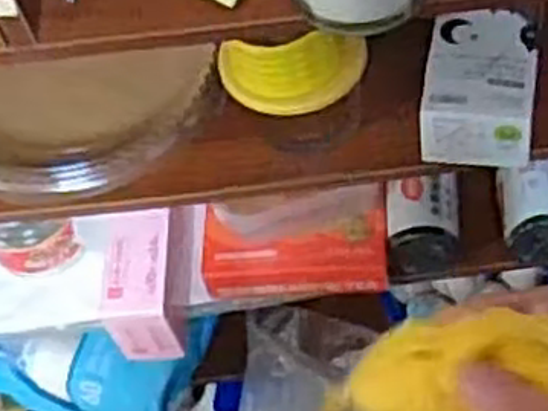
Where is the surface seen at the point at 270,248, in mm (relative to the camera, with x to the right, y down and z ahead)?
(-1, 32, 799)

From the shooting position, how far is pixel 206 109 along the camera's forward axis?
69.7cm

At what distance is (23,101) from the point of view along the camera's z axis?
0.745 meters

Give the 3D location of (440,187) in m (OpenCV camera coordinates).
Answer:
(0.132, -0.015, 0.809)

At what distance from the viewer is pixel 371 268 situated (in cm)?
79.8

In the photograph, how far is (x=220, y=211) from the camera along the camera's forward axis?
0.772 m

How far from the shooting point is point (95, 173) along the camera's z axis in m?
0.741

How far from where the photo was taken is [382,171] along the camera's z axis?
742mm

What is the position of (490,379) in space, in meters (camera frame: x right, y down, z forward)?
(0.073, 0.058, 0.340)

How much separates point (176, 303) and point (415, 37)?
0.295 metres

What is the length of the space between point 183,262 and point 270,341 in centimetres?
11.2

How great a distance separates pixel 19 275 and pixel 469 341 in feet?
1.931

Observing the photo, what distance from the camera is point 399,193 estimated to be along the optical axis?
0.809 meters

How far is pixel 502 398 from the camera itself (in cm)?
33.8

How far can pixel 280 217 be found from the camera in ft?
2.553

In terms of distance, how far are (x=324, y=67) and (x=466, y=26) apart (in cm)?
10.6

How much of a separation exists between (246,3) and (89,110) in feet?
0.690

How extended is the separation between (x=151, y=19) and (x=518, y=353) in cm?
31.3
